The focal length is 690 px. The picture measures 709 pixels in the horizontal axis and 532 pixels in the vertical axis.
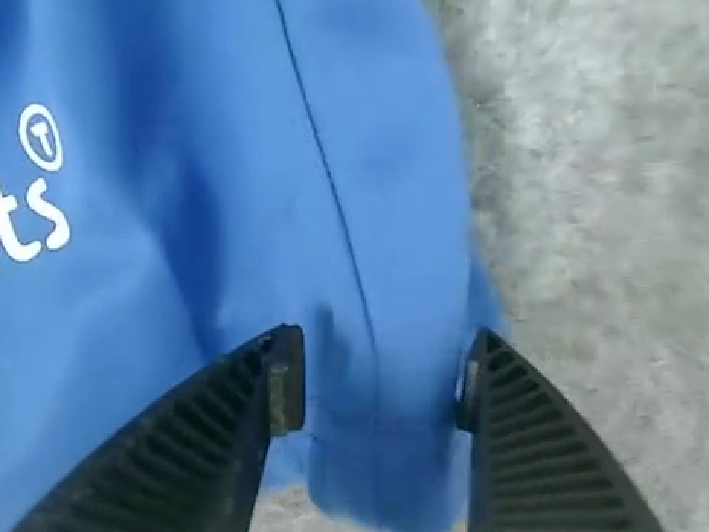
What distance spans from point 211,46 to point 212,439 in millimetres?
76

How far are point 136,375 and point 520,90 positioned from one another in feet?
0.354

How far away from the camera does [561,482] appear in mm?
93

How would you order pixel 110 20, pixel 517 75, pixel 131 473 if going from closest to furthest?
1. pixel 131 473
2. pixel 110 20
3. pixel 517 75

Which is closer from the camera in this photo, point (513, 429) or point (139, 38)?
point (513, 429)

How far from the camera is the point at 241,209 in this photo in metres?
0.143

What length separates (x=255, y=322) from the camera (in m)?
0.149

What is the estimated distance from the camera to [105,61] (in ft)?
0.426

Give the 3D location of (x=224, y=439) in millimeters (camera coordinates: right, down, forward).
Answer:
(-19, 25, 102)

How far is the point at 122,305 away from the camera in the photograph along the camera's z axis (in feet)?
0.460

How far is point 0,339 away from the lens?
13.8cm

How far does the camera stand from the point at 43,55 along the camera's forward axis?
0.415ft

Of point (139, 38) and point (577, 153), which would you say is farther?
point (577, 153)

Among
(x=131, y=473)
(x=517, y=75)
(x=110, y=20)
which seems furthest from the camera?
(x=517, y=75)

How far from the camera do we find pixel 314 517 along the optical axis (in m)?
0.207

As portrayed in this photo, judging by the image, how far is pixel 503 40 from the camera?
0.158 m

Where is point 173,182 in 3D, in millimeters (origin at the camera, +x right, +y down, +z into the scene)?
(-38, -17, 141)

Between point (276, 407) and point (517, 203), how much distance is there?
0.088 meters

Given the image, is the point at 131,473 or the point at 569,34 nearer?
the point at 131,473

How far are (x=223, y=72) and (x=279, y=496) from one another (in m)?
0.124

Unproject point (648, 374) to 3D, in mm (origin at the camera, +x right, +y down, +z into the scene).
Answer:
(82, 30, 201)

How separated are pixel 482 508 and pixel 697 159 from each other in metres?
0.124

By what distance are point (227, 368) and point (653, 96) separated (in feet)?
0.393
